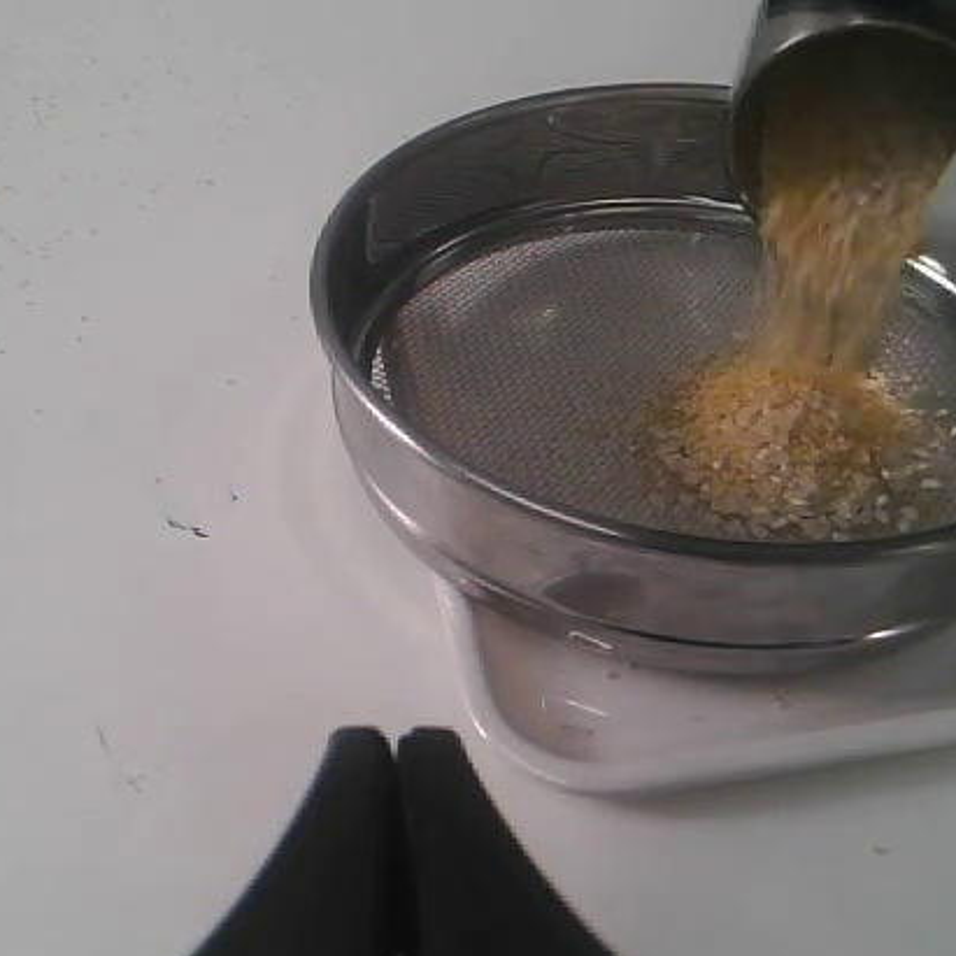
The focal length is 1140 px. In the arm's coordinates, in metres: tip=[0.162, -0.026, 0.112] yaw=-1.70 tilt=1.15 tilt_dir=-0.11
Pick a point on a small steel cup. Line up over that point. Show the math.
Small steel cup: at (845, 70)
Spot straight below the gripper: below the image
Gap right in the image ≈ 0.101 m
Gap up in the image ≈ 0.186 m
Image right, in the arm's axes = (cos(yaw), sin(yaw)) = (cos(-1.70), sin(-1.70)) = (-0.129, -0.992)
Image up, in the arm's axes = (-sin(yaw), cos(yaw)) = (0.992, -0.129)
Move = gap right · image right + gap up · image up = 0.101 · (-0.129, -0.992) + 0.186 · (0.992, -0.129) = (0.171, -0.124) m
Target = tip + move = (0.162, -0.026) + (0.171, -0.124) = (0.333, -0.150) m
Length of the move = √(0.171² + (-0.124)²) = 0.211 m
Lined up to begin with (within 0.02 m)? 0.211 ≥ 0.02, so no
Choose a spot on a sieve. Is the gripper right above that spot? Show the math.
Sieve: at (566, 545)
Spot straight below the gripper: below the image
Gap right in the image ≈ 0.037 m
Gap up in the image ≈ 0.108 m
Image right, in the arm's axes = (cos(yaw), sin(yaw)) = (cos(-1.70), sin(-1.70)) = (-0.129, -0.992)
Image up, in the arm's axes = (-sin(yaw), cos(yaw)) = (0.992, -0.129)
Move = gap right · image right + gap up · image up = 0.037 · (-0.129, -0.992) + 0.108 · (0.992, -0.129) = (0.102, -0.051) m
Target = tip + move = (0.162, -0.026) + (0.102, -0.051) = (0.264, -0.077) m
Length of the move = √(0.102² + (-0.051)²) = 0.114 m
Lined up (within 0.02 m)? 0.114 ≥ 0.02, so no
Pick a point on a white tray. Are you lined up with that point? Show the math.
White tray: at (798, 719)
Spot straight below the gripper: below the image
Gap right in the image ≈ 0.093 m
Gap up in the image ≈ 0.093 m
Image right, in the arm's axes = (cos(yaw), sin(yaw)) = (cos(-1.70), sin(-1.70)) = (-0.129, -0.992)
Image up, in the arm's axes = (-sin(yaw), cos(yaw)) = (0.992, -0.129)
Move = gap right · image right + gap up · image up = 0.093 · (-0.129, -0.992) + 0.093 · (0.992, -0.129) = (0.080, -0.104) m
Target = tip + move = (0.162, -0.026) + (0.080, -0.104) = (0.242, -0.130) m
Length of the move = √(0.080² + (-0.104)²) = 0.131 m
Lined up (within 0.02 m)? 0.131 ≥ 0.02, so no
